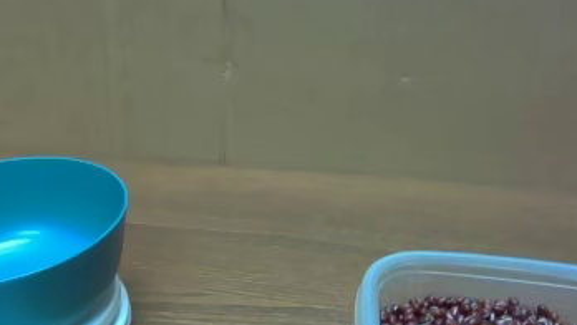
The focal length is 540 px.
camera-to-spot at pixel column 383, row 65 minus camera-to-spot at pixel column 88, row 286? 0.300 metres
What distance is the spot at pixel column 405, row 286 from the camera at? 0.343 metres
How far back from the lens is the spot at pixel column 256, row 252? 0.475 metres
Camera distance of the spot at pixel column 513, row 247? 0.503 metres
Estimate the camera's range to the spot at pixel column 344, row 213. 0.549 metres
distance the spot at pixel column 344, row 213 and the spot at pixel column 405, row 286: 0.208 metres
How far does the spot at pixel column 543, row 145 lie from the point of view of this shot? 0.604 metres
